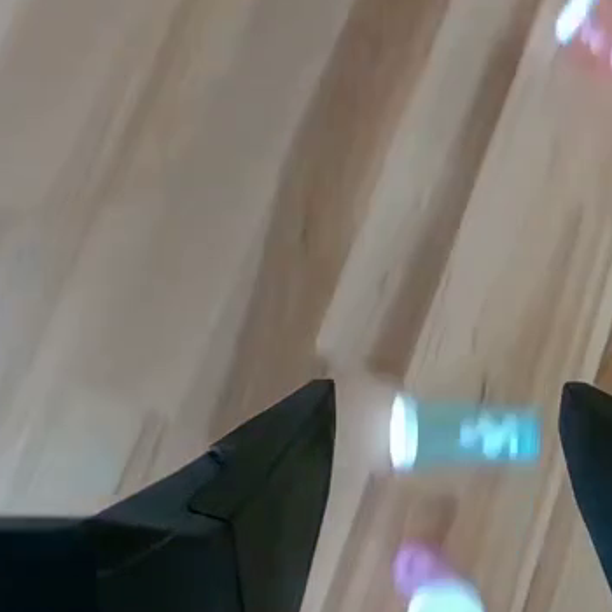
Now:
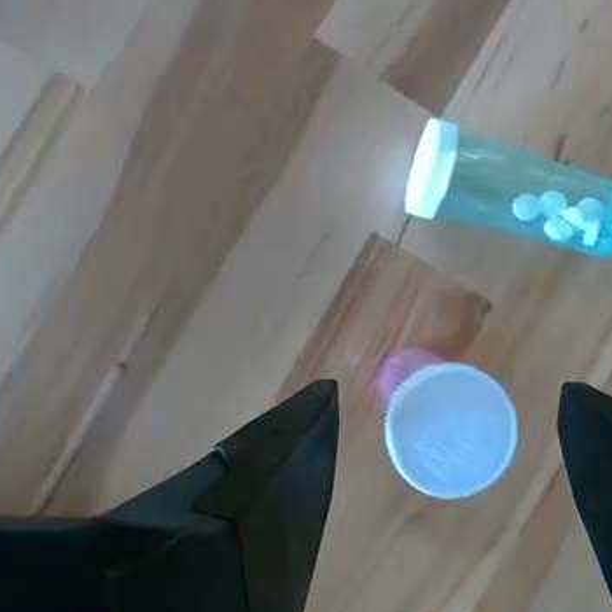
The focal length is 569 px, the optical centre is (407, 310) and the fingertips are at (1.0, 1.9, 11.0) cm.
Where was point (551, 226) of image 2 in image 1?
[487, 449]
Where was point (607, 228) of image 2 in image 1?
[523, 438]
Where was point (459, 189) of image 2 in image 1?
[424, 437]
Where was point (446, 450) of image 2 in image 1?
out of view
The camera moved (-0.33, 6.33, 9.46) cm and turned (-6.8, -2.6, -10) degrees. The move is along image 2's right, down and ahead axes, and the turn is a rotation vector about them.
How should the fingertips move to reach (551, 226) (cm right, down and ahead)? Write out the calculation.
In image 1: (487, 449)
Lens distortion: small
With the camera's turn undone = (487, 449) rotated by (6.8, 2.6, 10) degrees = (492, 394)
Parallax in y = 394 − 226 = 168 px
Pixels from centre = 394 − 310 = 84 px
Depth = (focal length × move down − pixels from centre × move ahead) / parallax = (569 × 6.33 − 84 × 9.46) / 168 = (3601.77 − 794.64) / 168 = 2807.13 / 168 = 16.7 cm
Right of the camera = (x − centre x) × depth / focal length = (551 − 407) × 16.7 / 569 = 4.2 cm
Down from the camera = (y − centre y) × depth / focal length = (226 − 310) × 16.7 / 569 = -2.5 cm
From the fingertips = (right, down, depth) − fingertips = (4.2, -2.5, 16.7) − (1.0, 1.9, 11.0) = (3.2, -4.4, 5.7) cm
If I closed now, would that point be between the fingertips? no
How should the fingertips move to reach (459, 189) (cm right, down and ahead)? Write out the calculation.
In image 1: (424, 437)
Lens distortion: small
With the camera's turn undone = (424, 437) rotated by (6.8, 2.6, 10) degrees = (433, 371)
Parallax in y = 371 − 189 = 182 px
Pixels from centre = 371 − 310 = 61 px
Depth = (focal length × move down − pixels from centre × move ahead) / parallax = (569 × 6.33 − 61 × 9.46) / 182 = (3601.77 − 577.06) / 182 = 3024.71 / 182 = 16.6 cm
Right of the camera = (x − centre x) × depth / focal length = (459 − 407) × 16.6 / 569 = 1.5 cm
Down from the camera = (y − centre y) × depth / focal length = (189 − 310) × 16.6 / 569 = -3.5 cm
From the fingertips = (right, down, depth) − fingertips = (1.5, -3.5, 16.6) − (1.0, 1.9, 11.0) = (0.5, -5.4, 5.6) cm
If I closed now, would that point be between the fingertips? no
